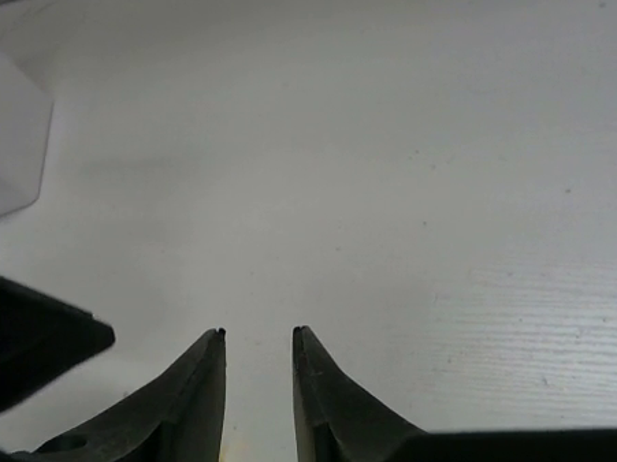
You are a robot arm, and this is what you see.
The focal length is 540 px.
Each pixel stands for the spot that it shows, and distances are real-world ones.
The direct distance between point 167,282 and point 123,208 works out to 0.097 meters.
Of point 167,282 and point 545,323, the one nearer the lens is point 545,323.
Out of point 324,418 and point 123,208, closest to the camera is point 324,418.
